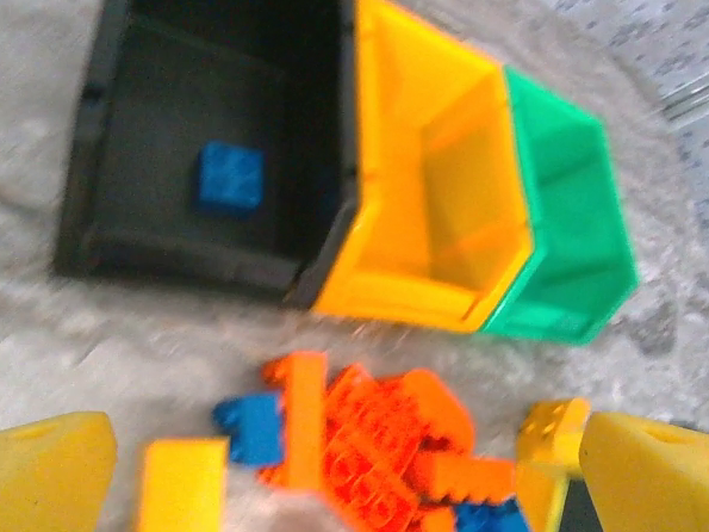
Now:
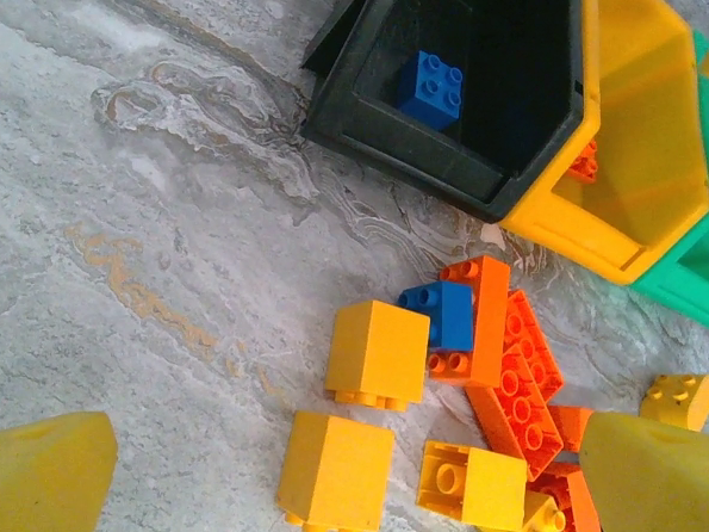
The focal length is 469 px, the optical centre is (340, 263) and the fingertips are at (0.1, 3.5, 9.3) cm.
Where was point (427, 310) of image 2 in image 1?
[229, 428]
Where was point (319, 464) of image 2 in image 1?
out of view
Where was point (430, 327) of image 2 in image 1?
[231, 448]
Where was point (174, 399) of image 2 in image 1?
out of view
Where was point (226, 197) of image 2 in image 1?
out of view
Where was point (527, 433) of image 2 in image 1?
[373, 510]
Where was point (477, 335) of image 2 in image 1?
[289, 441]
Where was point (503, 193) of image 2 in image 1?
[302, 284]
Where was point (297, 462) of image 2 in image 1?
out of view
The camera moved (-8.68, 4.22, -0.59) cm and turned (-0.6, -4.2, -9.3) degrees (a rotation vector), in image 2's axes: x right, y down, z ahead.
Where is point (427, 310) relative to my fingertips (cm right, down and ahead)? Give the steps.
Match in image 1: (229, 428)
Lens distortion: small
Without the rotation = (229, 428) rotated by (0.6, 4.2, 9.3) degrees = (241, 403)
Disparity in x = 241 − 427 = -186 px
Pixels from centre = 241 − 340 = -99 px
Depth = (focal length × move right − pixels from centre × move ahead) / disparity = (469 × (-8.68) − (-99) × (-0.59)) / (-186) = (-4070.92 − 58.41) / (-186) = -4129.33 / (-186) = 22.2 cm
Right of the camera = (x − centre x) × depth / focal length = (427 − 340) × 22.2 / 469 = 4.1 cm
Down from the camera = (y − centre y) × depth / focal length = (310 − 263) × 22.2 / 469 = 2.2 cm
From the fingertips = (right, down, depth) − fingertips = (4.1, 2.2, 22.2) − (0.1, 3.5, 9.3) = (4.0, -1.3, 12.9) cm
Between the fingers? no
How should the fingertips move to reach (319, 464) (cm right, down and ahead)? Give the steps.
Match in image 1: out of view, so can't triangulate
Estimated depth ≈ 17.3 cm
Right of the camera = (x − centre x) × depth / focal length = (319 − 340) × 17.3 / 469 = -0.8 cm
Down from the camera = (y − centre y) × depth / focal length = (464 − 263) × 17.3 / 469 = 7.4 cm
From the fingertips = (right, down, depth) − fingertips = (-0.8, 7.4, 17.3) − (0.1, 3.5, 9.3) = (-0.9, 3.9, 8.0) cm
Between the fingers? no
